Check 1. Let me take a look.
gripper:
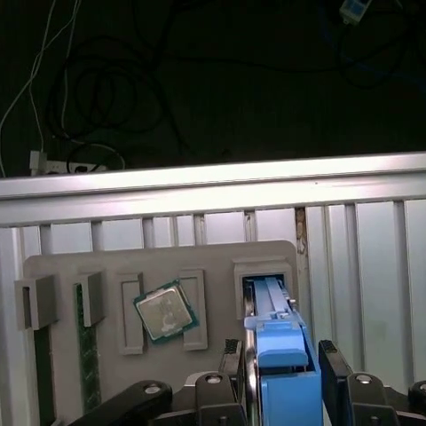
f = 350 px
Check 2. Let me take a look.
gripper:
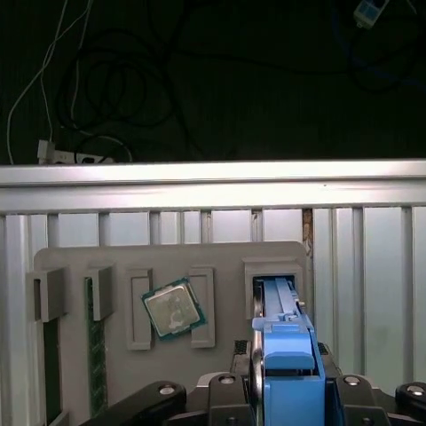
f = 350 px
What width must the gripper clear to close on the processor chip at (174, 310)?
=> I'd estimate 3.6 centimeters.
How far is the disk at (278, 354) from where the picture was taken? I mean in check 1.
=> About 12.0 centimeters from the camera.
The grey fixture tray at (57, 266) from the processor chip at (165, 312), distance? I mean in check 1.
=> I get 9.0 centimeters.
